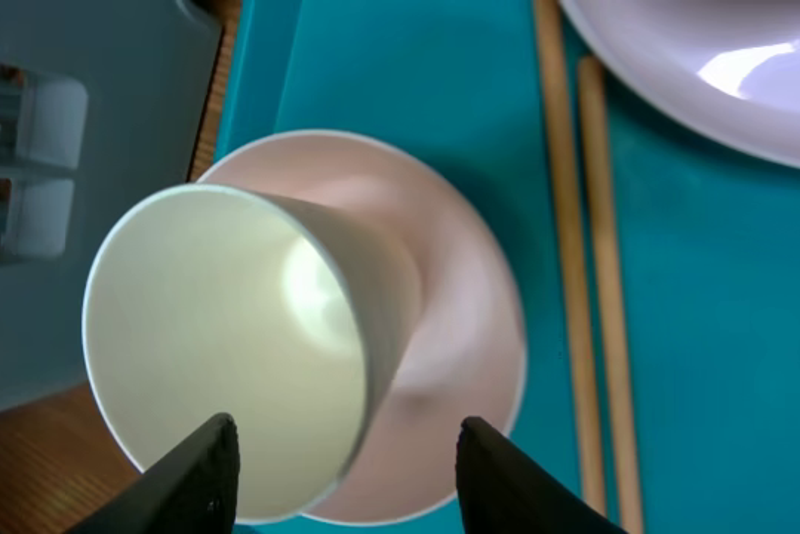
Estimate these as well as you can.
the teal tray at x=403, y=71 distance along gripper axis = 10.9cm
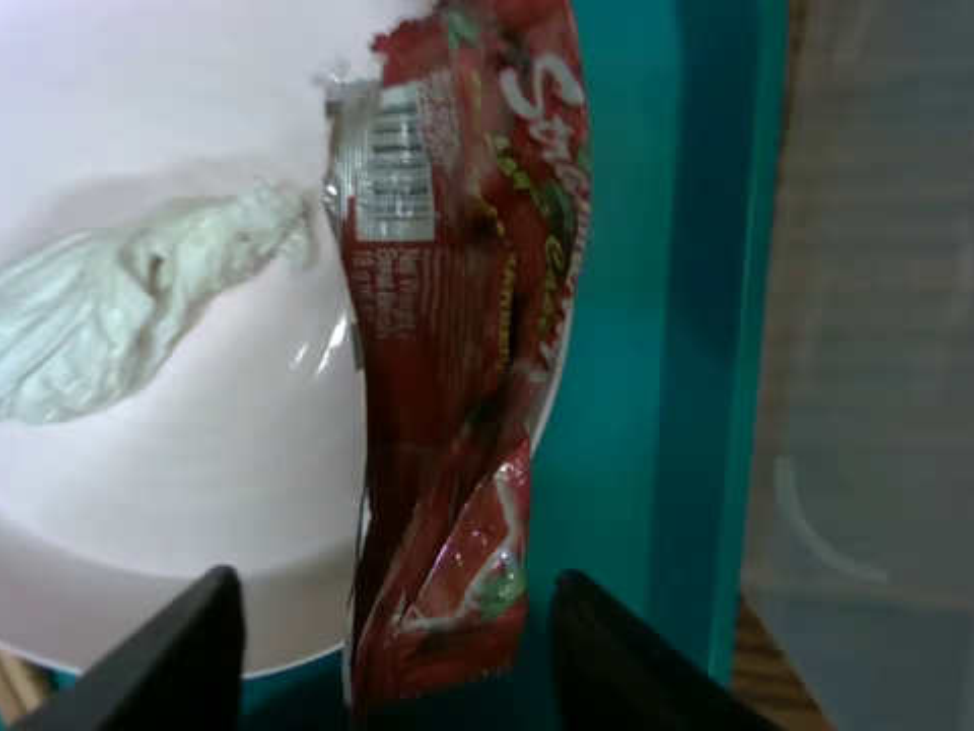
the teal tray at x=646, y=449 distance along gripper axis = 6.6cm
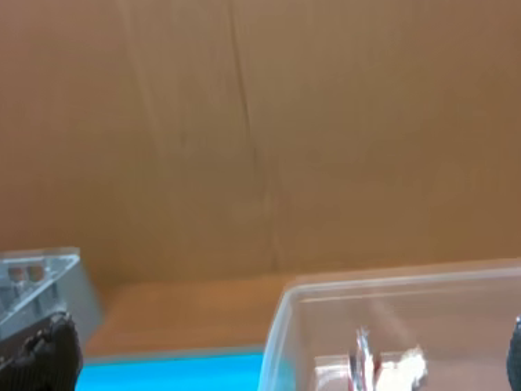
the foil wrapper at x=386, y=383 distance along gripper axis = 22.4cm
